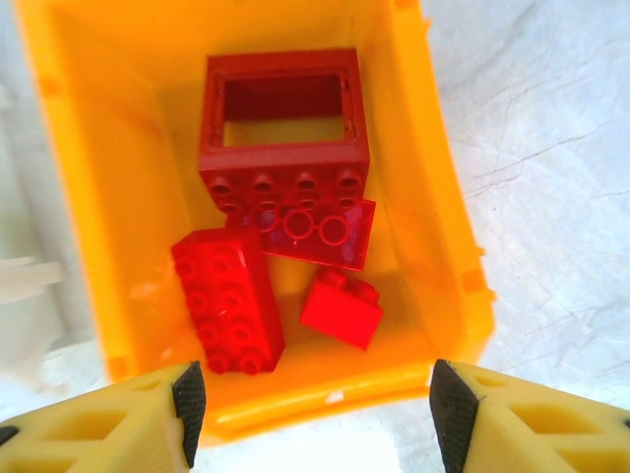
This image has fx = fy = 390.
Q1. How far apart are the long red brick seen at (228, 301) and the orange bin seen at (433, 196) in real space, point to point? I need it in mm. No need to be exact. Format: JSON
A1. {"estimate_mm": 90}

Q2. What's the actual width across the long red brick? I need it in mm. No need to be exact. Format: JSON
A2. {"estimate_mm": 36}

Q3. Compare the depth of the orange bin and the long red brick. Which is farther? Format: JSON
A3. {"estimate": "long red brick"}

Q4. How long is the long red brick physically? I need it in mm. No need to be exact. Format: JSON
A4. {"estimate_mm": 64}

